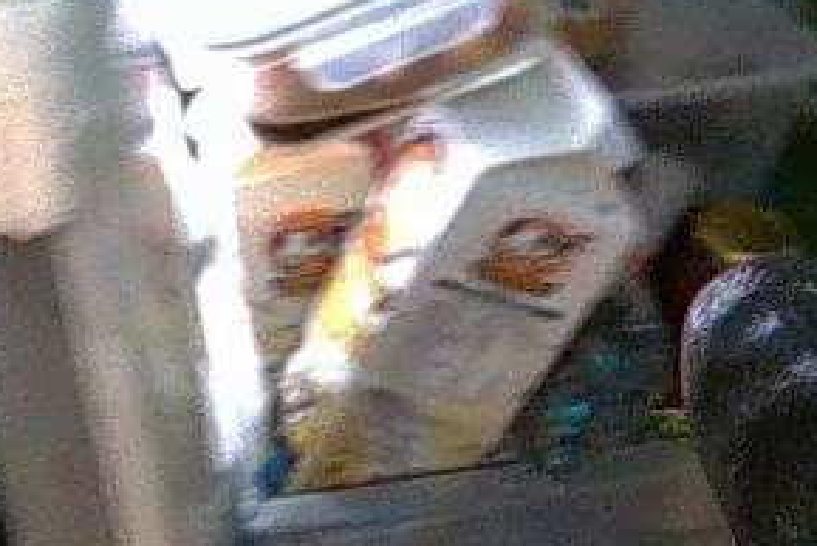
I'm curious how wide the carton at pixel [496, 236] is.
0.088 m.
The carton at pixel [496, 236] length?
0.176 m.
